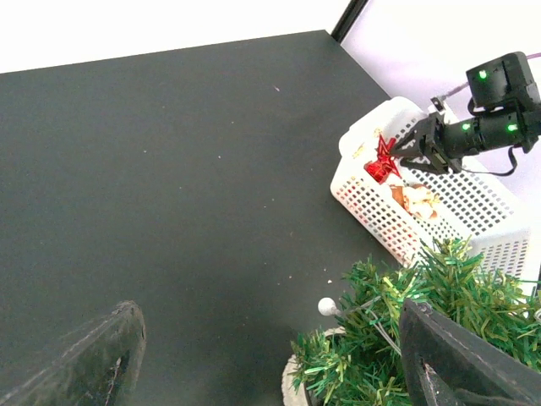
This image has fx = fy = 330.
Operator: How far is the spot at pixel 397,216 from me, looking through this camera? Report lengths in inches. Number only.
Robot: 17.4
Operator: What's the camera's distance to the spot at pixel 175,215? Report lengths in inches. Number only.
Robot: 16.8
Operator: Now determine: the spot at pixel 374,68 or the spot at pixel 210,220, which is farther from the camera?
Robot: spot at pixel 374,68
